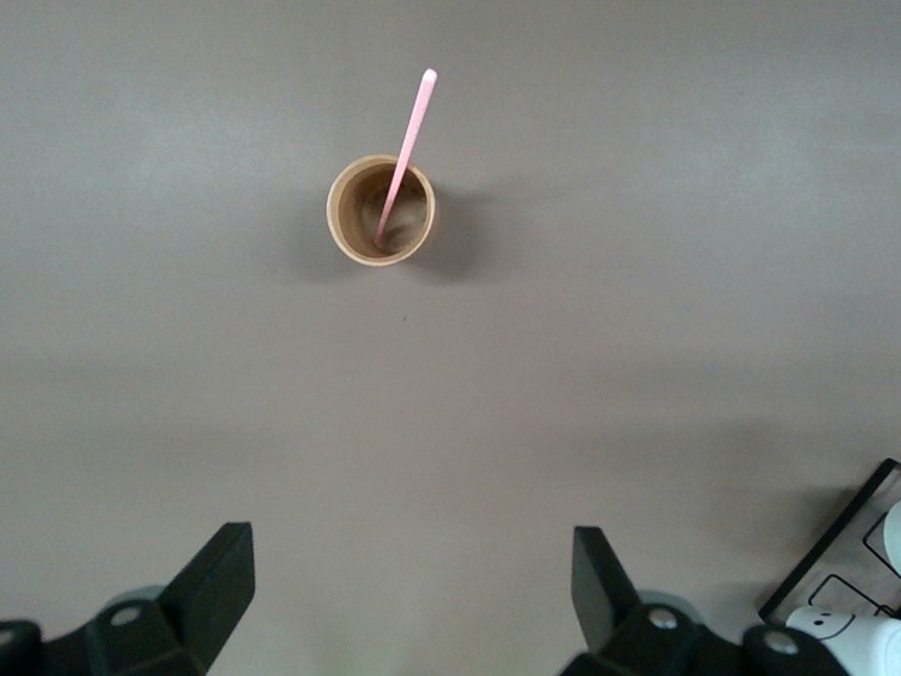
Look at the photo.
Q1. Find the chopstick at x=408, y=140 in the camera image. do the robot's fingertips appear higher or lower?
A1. lower

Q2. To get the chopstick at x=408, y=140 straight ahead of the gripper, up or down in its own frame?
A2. up

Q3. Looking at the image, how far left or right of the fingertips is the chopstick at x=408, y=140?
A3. left 1.8 centimetres

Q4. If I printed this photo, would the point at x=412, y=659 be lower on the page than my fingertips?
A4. yes

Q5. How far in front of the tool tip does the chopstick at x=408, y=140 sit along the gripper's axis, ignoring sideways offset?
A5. 22.6 centimetres

